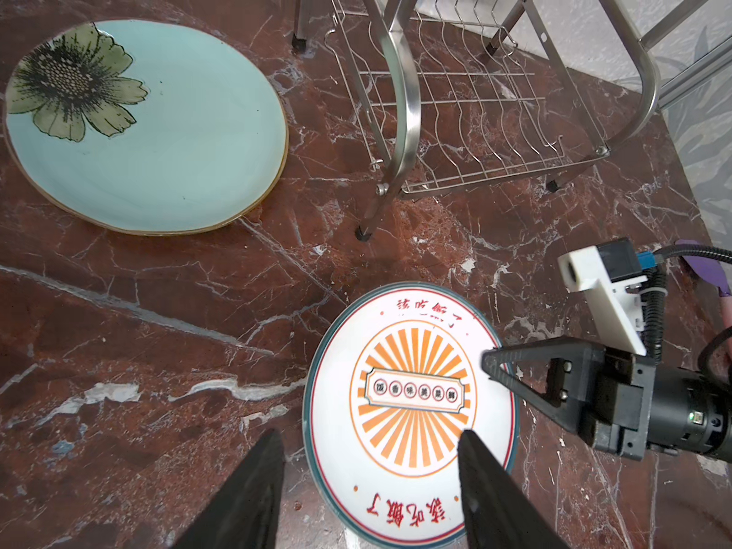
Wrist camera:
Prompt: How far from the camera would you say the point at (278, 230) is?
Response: The camera is 0.295 metres from the point at (278, 230).

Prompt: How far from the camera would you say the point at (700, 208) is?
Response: The camera is 0.615 metres from the point at (700, 208).

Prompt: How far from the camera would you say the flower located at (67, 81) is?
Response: The camera is 0.259 metres from the flower located at (67, 81).

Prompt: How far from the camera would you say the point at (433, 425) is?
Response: The camera is 0.248 metres from the point at (433, 425).

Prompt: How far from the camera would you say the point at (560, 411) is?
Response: The camera is 0.236 metres from the point at (560, 411).

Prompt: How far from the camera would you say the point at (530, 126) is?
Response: The camera is 0.469 metres from the point at (530, 126).

